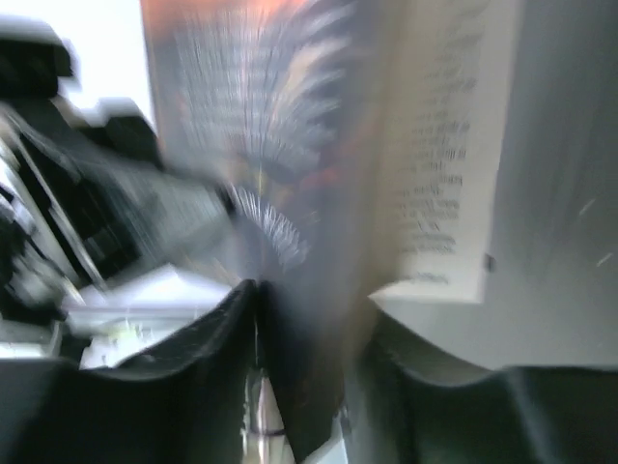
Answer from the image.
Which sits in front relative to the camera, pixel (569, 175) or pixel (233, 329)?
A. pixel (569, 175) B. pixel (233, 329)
B. pixel (233, 329)
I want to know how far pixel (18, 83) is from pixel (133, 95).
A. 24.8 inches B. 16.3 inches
B. 16.3 inches
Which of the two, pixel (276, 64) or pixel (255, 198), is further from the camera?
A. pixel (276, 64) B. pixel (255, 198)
B. pixel (255, 198)
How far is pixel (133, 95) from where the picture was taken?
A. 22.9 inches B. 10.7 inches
A. 22.9 inches
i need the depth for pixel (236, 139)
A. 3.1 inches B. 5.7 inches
B. 5.7 inches
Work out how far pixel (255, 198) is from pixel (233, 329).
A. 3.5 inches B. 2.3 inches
B. 2.3 inches
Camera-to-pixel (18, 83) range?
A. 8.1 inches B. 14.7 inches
A. 8.1 inches
